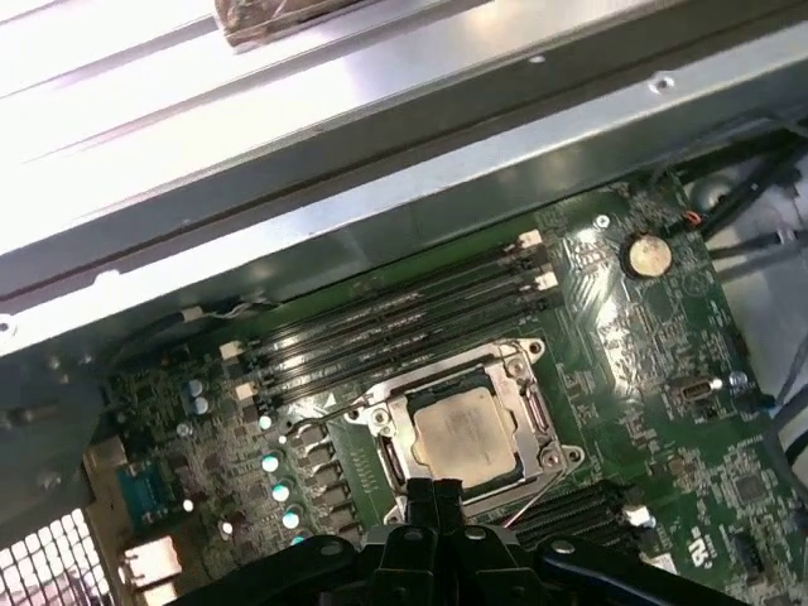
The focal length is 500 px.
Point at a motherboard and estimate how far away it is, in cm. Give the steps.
Location: (551, 359)
Opposite edges: (192, 576), (753, 376)
Apparent span = √((753 - 192)² + (576 - 376)²) = 596 px
Physical span ≈ 28.7 cm
Distance = focal length · physical span / apparent span = 500 · 28.7 / 596 = 24.1 cm
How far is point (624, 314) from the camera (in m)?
0.243
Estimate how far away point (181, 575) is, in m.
0.225
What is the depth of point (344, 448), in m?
0.245
